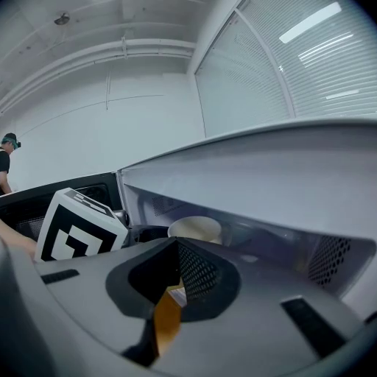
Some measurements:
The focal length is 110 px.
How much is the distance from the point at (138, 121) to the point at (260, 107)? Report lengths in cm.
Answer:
162.0 centimeters
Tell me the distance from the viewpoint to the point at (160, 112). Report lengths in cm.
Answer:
154.1 centimeters
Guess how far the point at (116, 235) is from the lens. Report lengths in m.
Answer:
0.073 meters
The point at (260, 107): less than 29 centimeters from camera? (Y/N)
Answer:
N
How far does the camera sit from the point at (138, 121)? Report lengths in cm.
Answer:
147.2 centimeters
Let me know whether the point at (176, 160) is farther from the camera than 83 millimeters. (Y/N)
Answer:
N
